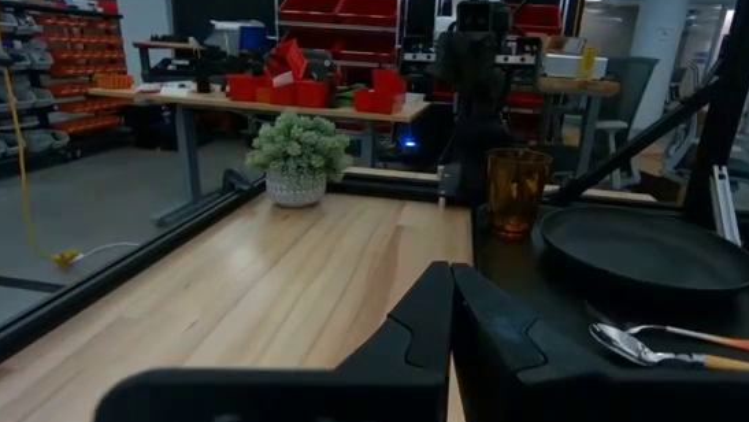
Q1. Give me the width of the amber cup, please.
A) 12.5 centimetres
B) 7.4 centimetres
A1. B

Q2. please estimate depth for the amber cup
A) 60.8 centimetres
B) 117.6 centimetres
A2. A

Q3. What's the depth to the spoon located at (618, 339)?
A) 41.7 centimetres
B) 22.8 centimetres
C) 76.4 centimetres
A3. A

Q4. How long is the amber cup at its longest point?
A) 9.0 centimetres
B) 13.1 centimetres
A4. B

